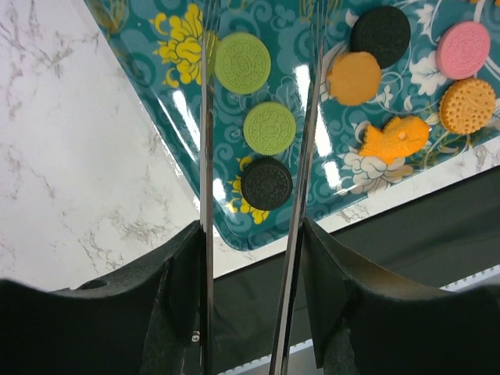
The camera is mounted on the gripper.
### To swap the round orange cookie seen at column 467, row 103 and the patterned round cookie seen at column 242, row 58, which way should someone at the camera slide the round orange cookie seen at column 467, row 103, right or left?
left

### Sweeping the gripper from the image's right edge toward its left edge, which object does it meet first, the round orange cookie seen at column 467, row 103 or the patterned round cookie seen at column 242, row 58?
the round orange cookie

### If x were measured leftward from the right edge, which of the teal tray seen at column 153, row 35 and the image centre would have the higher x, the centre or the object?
the object

